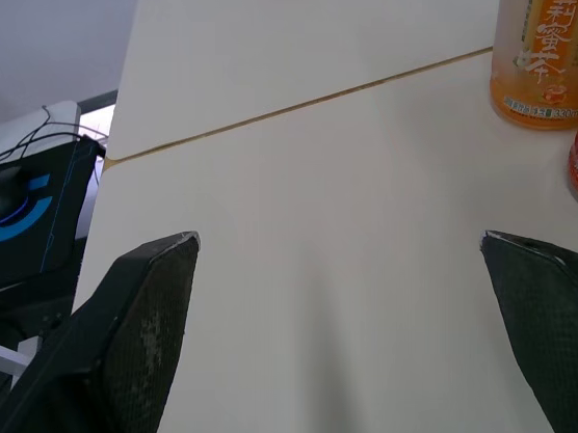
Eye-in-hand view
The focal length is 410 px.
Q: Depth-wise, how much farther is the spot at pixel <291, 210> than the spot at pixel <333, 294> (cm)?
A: 3.7
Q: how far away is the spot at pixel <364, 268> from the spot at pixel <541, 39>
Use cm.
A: 13.7
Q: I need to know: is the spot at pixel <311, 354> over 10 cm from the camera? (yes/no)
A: yes
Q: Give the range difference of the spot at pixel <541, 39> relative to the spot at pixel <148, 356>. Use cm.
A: 11.3
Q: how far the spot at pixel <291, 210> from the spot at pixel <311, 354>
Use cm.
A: 8.5
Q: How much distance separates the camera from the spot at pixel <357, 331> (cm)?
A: 18.9
